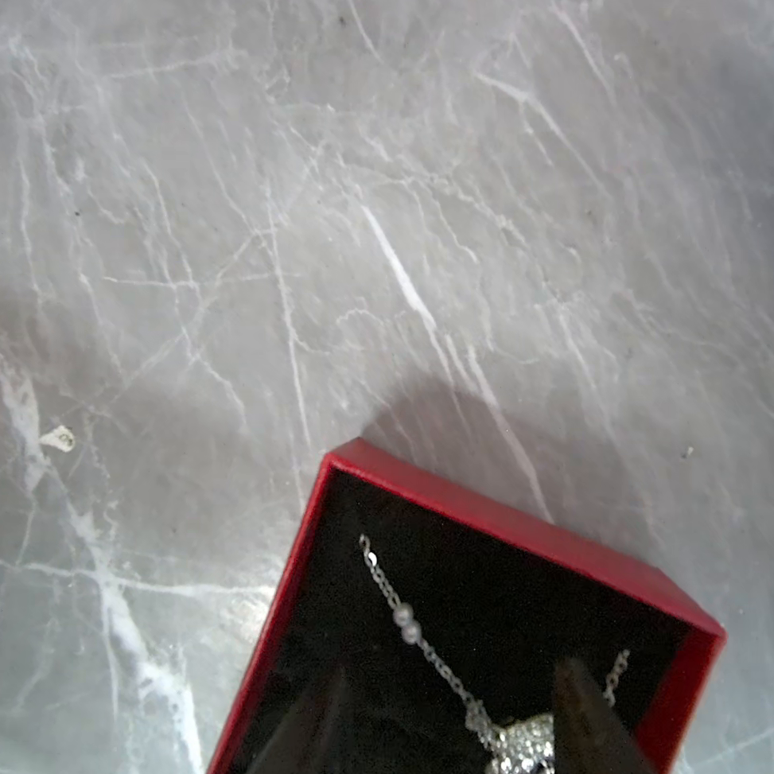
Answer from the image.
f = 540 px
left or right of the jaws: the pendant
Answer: Hmm, right.
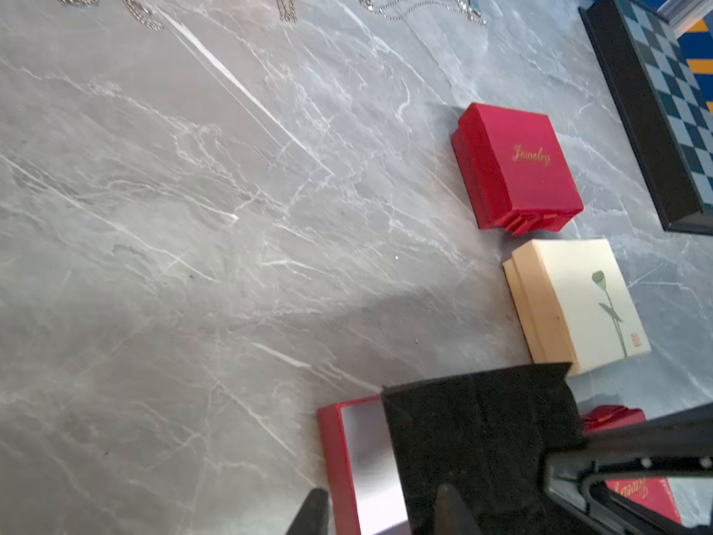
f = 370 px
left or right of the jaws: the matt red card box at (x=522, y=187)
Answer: Hmm, right.
